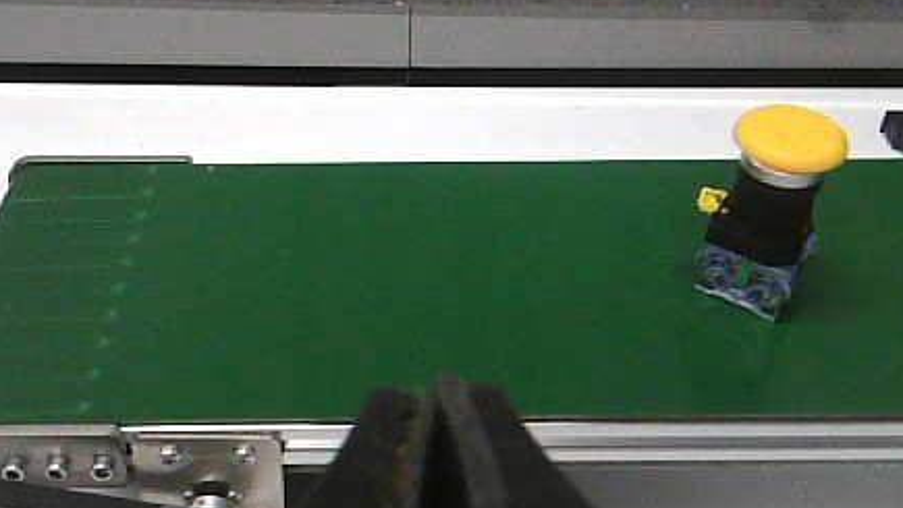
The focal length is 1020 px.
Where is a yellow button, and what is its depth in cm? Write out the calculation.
Pixel: (791, 139)
Edge pixels: (735, 138), (847, 138)
Span in the image = 847 - 735 = 112 px
Real span ≈ 3.9 cm
Depth = focal length × real span / span in the image = 1020 × 3.9 / 112 = 35.5 cm
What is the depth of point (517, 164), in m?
0.46
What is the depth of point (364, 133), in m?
0.60
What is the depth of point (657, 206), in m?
0.43
